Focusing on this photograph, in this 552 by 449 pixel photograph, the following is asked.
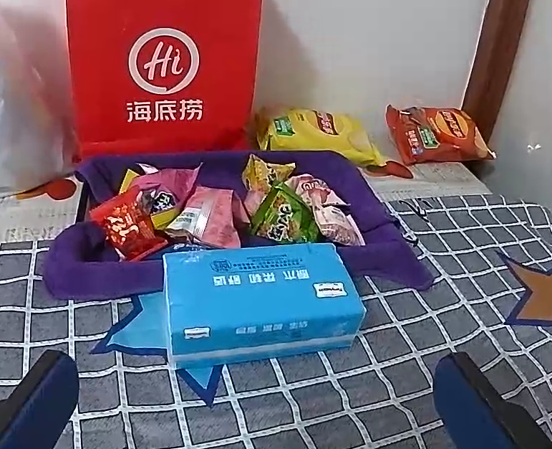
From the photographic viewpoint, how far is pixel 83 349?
0.337m

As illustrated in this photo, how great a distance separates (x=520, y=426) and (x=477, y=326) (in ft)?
1.207

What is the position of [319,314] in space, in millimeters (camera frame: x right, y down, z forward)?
(34, 69, 334)

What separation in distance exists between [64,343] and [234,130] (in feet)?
1.115

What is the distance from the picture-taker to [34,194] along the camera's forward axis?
505mm

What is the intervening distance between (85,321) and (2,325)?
8.0cm

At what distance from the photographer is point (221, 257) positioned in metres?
0.364

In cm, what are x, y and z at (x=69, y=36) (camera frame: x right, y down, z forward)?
(-23.2, -21.5, 42.9)

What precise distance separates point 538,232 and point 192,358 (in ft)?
1.769

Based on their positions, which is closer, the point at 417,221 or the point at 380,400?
the point at 380,400

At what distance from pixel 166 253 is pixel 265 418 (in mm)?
160

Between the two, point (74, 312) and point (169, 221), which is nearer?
point (74, 312)

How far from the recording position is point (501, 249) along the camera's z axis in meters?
0.519

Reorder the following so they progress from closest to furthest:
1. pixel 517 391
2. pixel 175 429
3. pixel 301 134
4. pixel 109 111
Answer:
pixel 175 429
pixel 517 391
pixel 109 111
pixel 301 134

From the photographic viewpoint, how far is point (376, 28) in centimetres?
65.1

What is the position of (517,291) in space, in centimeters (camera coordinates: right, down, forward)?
(28.0, 7.6, 45.2)

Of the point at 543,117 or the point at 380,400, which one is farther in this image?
the point at 543,117

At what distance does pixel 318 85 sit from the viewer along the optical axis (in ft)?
2.250

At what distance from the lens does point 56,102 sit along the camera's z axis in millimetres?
510

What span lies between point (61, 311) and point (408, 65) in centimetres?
65.4

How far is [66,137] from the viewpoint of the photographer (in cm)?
53.3

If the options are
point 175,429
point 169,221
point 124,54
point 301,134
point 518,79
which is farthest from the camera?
point 518,79

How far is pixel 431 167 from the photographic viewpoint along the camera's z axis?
68.8 centimetres
